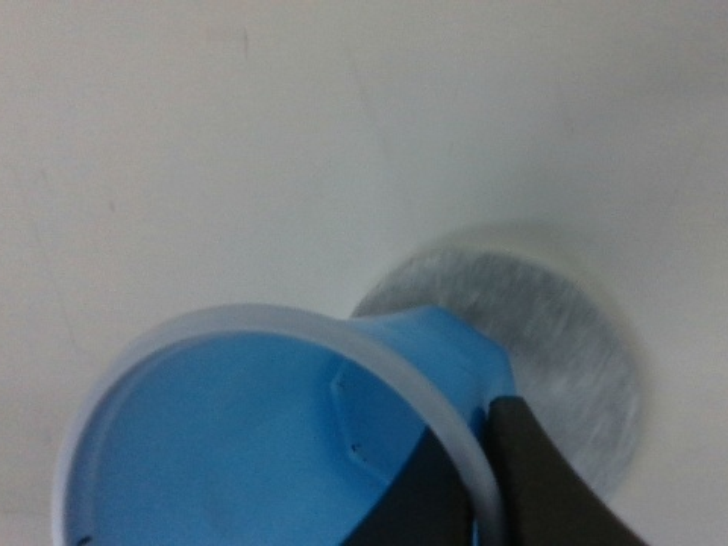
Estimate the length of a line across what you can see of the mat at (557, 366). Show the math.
True size ≈ 7.9 cm
Opposite edges: (412, 260), (639, 426)
Apparent size = √((639 - 412)² + (426 - 260)²) = 281 px
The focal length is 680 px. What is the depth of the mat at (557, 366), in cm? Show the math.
Depth = focal length × true size / apparent size = 680 × 7.9 / 281 = 19.1 cm
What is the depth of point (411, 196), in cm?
20.5
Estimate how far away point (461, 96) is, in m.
0.20
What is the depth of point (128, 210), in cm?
22.9
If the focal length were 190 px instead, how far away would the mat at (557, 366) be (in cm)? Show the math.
Depth = focal length × true size / apparent size = 190 × 7.9 / 281 = 5.3 cm
